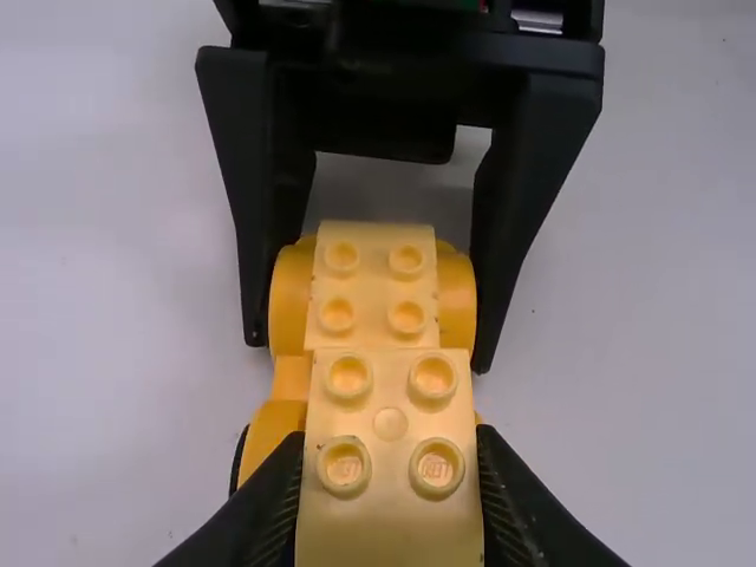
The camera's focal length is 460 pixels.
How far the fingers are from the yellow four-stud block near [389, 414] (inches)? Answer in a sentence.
Measured from the fingertips, the yellow four-stud block near [389, 414] is 0.5 in away.

